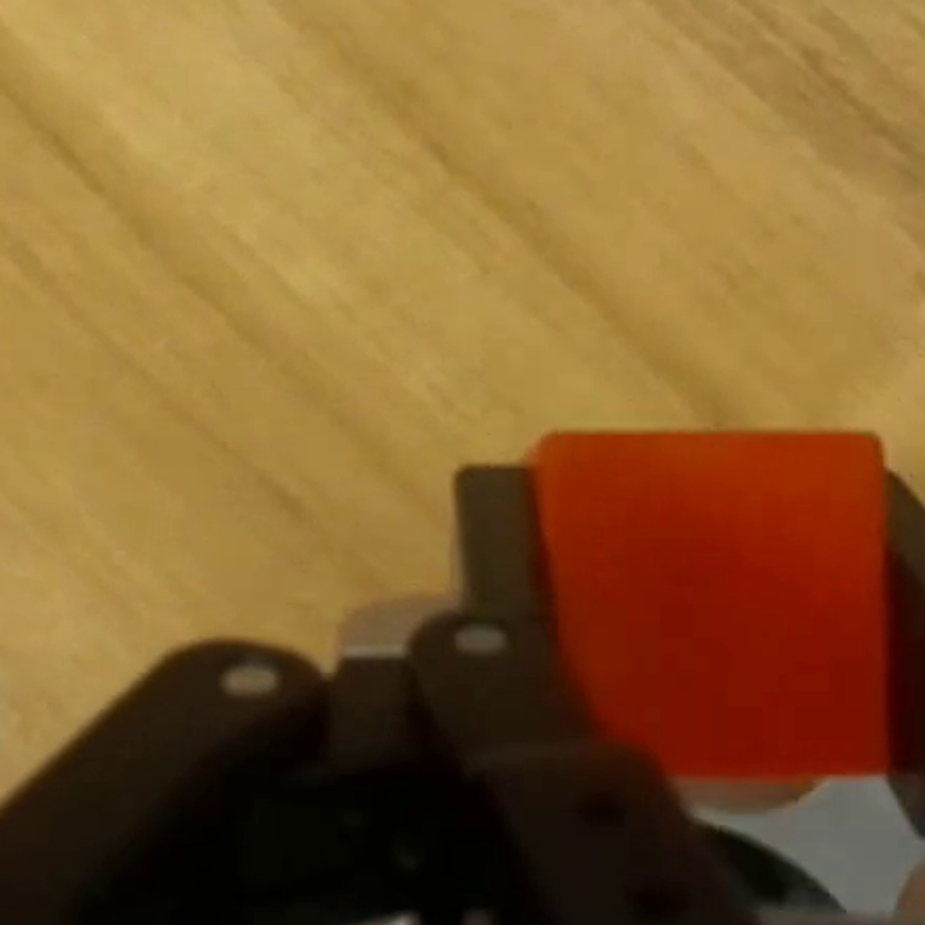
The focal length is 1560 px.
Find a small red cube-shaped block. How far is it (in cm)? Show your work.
Location: (713, 607)
Endpoints: (709, 433), (709, 781)
Apparent span = 781 − 433 = 348 px
Real span ≈ 3.3 cm
Depth = focal length × real span / apparent span = 1560 × 3.3 / 348 = 14.8 cm
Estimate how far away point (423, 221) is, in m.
0.287
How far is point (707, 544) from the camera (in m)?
0.147
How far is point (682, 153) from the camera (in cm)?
27.9
